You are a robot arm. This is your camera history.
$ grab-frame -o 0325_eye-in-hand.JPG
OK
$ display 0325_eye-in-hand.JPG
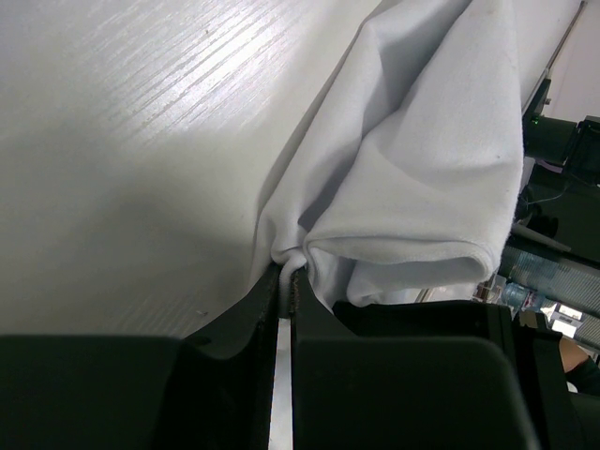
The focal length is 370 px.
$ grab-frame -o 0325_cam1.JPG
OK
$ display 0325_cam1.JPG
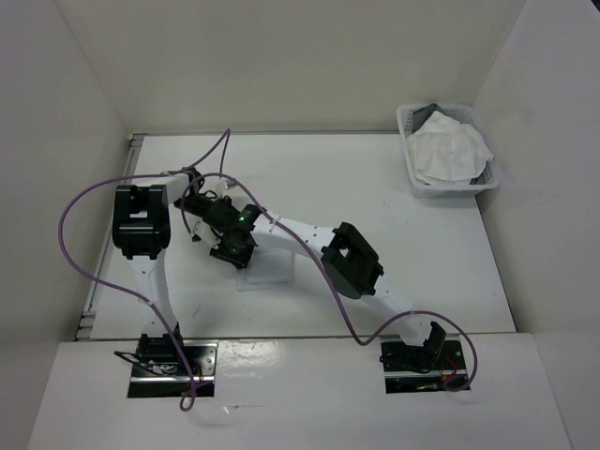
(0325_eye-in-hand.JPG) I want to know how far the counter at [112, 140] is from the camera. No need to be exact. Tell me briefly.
85 mm from the camera.
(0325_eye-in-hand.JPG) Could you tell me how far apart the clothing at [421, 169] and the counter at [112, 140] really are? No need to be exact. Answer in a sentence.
I'd say 117 mm.
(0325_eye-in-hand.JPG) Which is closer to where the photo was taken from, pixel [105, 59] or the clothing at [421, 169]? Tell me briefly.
pixel [105, 59]
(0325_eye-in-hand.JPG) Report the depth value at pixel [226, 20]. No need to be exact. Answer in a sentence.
I'd estimate 97 mm.
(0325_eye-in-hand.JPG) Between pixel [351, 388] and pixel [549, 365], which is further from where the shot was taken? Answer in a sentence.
Pixel [549, 365] is more distant.
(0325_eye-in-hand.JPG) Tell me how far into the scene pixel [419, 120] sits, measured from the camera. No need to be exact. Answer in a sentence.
Its depth is about 158 mm.
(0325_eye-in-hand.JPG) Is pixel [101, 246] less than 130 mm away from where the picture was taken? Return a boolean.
True
